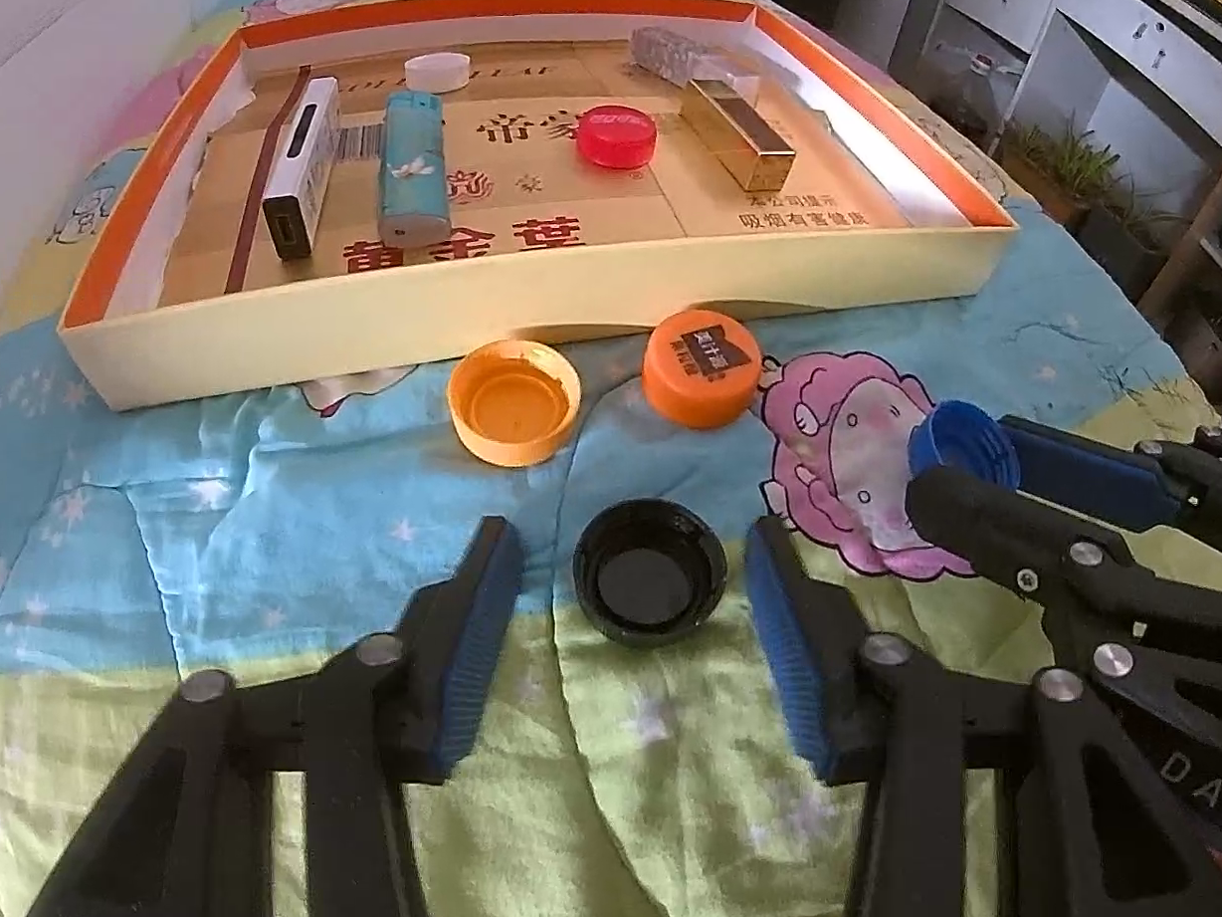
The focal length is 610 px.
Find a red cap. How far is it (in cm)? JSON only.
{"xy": [615, 134], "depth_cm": 21.2}
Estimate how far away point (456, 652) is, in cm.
7.9
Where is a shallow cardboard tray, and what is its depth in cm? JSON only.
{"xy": [543, 307], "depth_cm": 15.0}
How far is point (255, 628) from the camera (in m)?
0.102
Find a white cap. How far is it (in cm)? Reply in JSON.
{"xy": [439, 73], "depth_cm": 23.7}
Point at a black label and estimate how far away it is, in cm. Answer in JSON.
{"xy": [705, 368], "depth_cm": 14.9}
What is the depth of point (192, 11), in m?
0.347
